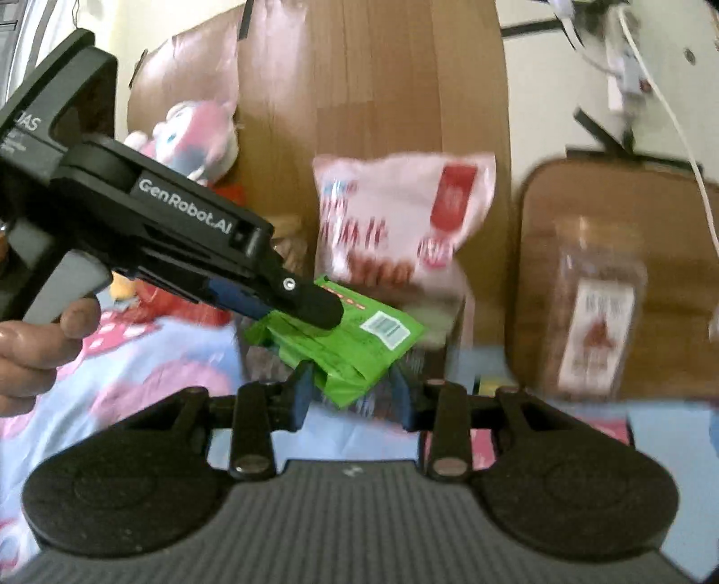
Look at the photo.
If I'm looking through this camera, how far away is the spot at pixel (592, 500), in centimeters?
Approximately 3.8 cm.

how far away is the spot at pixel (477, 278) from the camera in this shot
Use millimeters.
Approximately 412 mm.

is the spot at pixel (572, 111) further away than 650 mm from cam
No.

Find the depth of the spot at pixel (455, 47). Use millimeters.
Approximately 327 mm.

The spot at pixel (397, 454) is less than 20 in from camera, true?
Yes.

